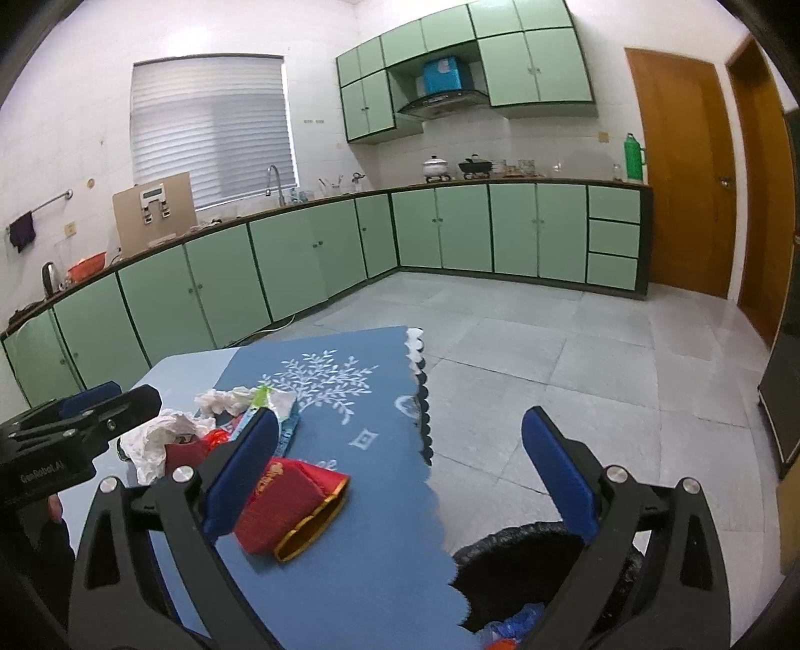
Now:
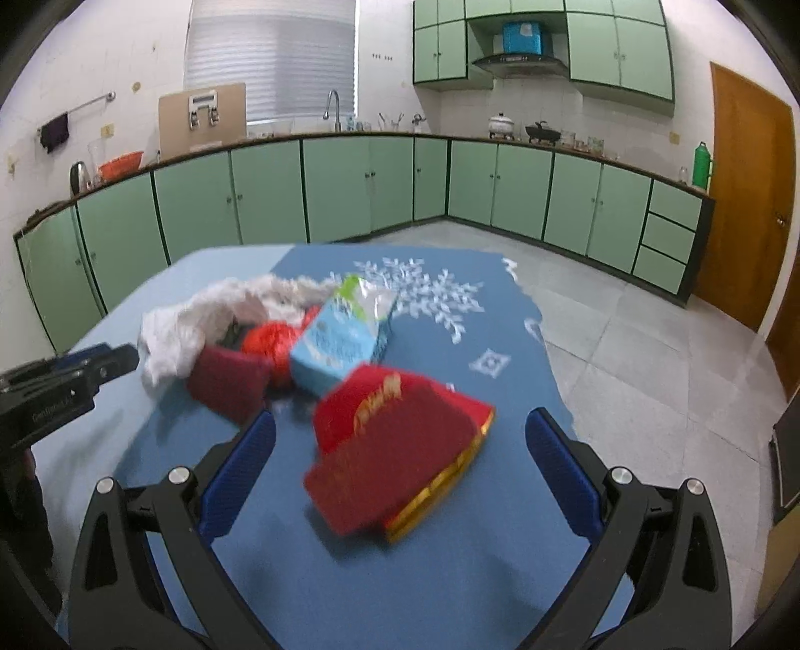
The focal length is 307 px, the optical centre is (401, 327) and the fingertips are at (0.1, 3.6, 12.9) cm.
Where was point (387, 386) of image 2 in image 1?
[273, 470]
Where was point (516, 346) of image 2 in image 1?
[385, 422]
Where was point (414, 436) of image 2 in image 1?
[284, 499]
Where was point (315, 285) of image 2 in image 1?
[246, 393]
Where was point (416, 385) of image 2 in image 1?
[289, 468]
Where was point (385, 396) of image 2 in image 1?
[273, 475]
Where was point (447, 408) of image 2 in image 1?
[306, 482]
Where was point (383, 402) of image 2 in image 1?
[271, 479]
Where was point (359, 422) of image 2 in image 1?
[258, 491]
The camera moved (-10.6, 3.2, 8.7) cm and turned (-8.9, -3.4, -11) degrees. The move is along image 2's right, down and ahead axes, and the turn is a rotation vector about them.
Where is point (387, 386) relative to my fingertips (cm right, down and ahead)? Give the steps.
Same point in image 1: (273, 470)
Lens distortion: too large to triangulate
Estimated depth ≈ 15.9 cm
Right of the camera = (x − centre x) × depth ÷ focal length = (387 − 401) × 15.9 ÷ 307 = -0.7 cm
Down from the camera = (y − centre y) × depth ÷ focal length = (386 − 327) × 15.9 ÷ 307 = 3.1 cm
Offset = (right, down, depth) − fingertips = (-0.7, 3.1, 15.9) − (0.1, 3.6, 12.9) = (-0.8, -0.5, 3.0) cm
Between the fingers? no
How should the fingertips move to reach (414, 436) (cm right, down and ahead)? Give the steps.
Same point in image 1: (284, 499)
Lens distortion: too large to triangulate
Estimated depth ≈ 13.4 cm
Right of the camera ≈ 0.6 cm
Down from the camera ≈ 5.0 cm
Offset = (right, down, depth) − fingertips = (0.6, 5.0, 13.4) − (0.1, 3.6, 12.9) = (0.5, 1.4, 0.5) cm
Between the fingers? maybe
